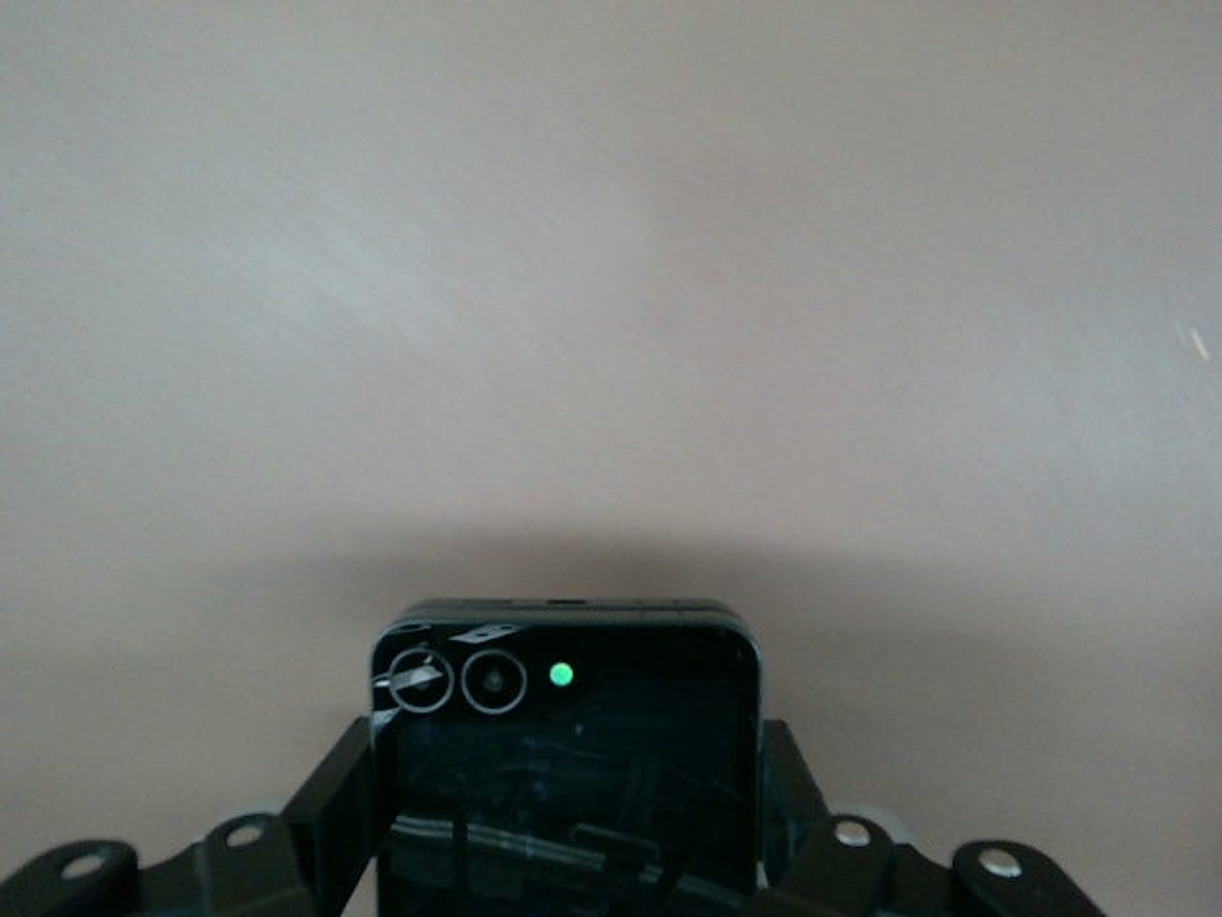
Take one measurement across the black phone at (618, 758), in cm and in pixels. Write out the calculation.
Real span ≈ 7.1 cm
Edge pixels: (375, 758), (760, 758)
Span in the image = 760 - 375 = 385 px
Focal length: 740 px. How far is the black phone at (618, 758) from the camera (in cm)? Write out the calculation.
Distance from the camera = focal length * real span / span in the image = 740 * 7.1 / 385 = 13.6 cm
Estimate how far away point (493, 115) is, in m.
0.210
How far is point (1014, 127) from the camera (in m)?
0.227
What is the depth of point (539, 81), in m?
0.211
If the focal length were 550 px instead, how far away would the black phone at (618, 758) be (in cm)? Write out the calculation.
Distance from the camera = focal length * real span / span in the image = 550 * 7.1 / 385 = 10.1 cm
